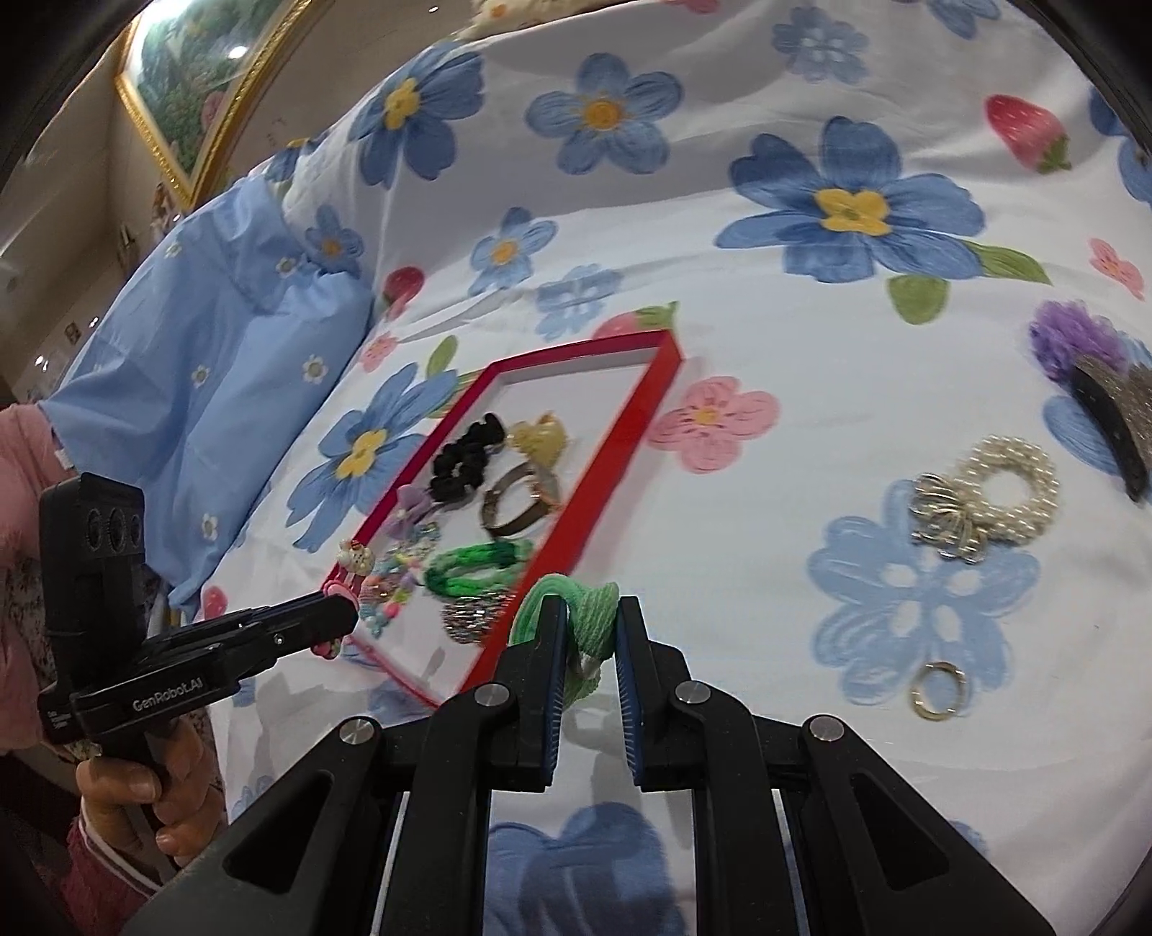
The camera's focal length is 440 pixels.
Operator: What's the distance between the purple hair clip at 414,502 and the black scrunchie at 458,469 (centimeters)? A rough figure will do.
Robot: 5 cm
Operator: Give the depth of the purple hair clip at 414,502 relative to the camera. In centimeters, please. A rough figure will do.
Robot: 33 cm
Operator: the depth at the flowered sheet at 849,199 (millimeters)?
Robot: 308 mm
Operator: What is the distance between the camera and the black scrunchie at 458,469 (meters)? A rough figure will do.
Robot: 0.36 m
